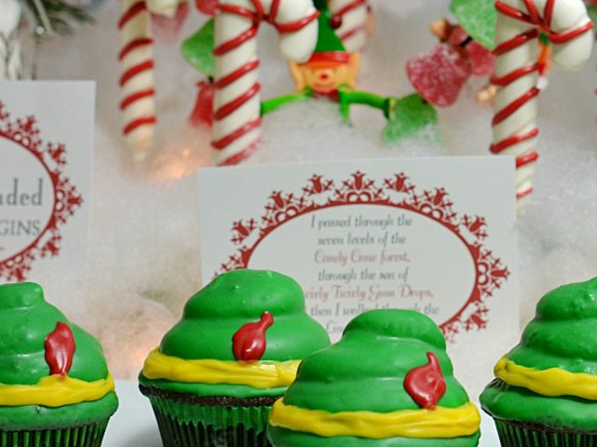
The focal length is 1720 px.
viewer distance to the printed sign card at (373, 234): 27.1 inches
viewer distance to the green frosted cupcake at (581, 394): 21.8 inches
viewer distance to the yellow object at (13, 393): 22.2 inches
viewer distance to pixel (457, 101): 30.8 inches
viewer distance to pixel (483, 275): 27.1 inches
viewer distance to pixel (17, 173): 29.1 inches
